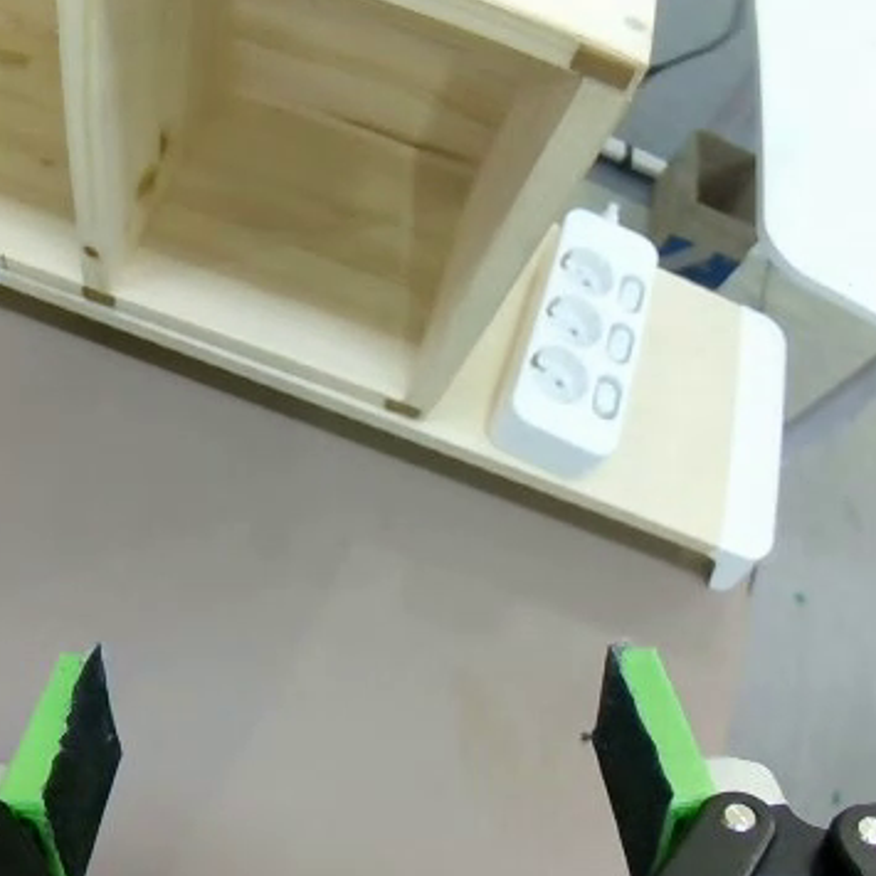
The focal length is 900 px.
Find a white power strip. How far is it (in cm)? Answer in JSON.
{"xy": [563, 403], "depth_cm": 50.2}
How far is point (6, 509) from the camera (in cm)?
50.7
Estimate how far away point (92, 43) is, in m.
0.335
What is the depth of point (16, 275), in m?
0.513
